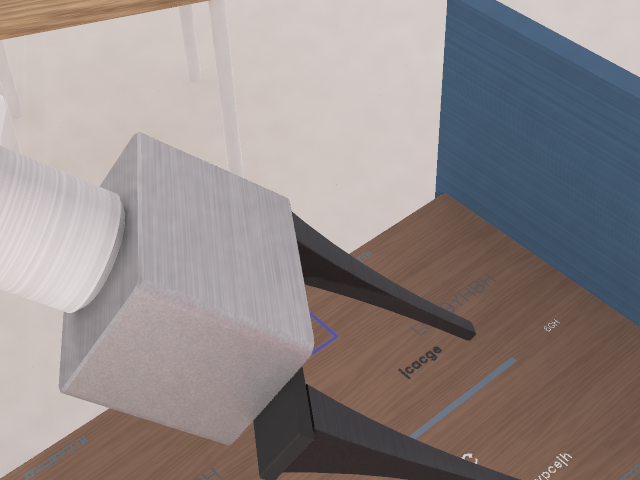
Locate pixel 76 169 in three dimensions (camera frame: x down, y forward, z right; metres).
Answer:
(-0.138, 2.111, -0.477)

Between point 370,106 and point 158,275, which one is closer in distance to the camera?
point 158,275

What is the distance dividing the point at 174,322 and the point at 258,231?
5.8cm

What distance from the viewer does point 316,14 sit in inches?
97.47

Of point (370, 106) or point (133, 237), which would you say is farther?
point (370, 106)

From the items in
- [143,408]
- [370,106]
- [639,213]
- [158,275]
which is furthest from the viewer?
[370,106]

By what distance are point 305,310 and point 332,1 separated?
2239 millimetres

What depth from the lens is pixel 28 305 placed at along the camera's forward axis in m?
1.859

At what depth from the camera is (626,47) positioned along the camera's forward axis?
2.348 meters

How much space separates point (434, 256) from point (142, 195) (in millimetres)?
584

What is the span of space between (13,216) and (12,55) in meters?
2.195

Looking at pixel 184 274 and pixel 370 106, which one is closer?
pixel 184 274

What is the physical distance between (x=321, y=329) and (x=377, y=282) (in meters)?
0.419

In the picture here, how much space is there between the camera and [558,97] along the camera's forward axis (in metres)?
0.789

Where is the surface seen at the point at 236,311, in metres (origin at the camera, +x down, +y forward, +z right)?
(0.022, 0.328, -0.025)

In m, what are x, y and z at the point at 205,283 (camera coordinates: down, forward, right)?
(0.013, 0.329, -0.035)

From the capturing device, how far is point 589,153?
0.792m

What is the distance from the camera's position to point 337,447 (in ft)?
1.138

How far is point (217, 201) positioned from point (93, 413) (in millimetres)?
1394

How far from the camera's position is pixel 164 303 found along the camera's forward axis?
317mm

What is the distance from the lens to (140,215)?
0.335 m

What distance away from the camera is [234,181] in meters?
0.382

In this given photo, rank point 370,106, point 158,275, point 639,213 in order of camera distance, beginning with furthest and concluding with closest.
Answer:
point 370,106 → point 639,213 → point 158,275
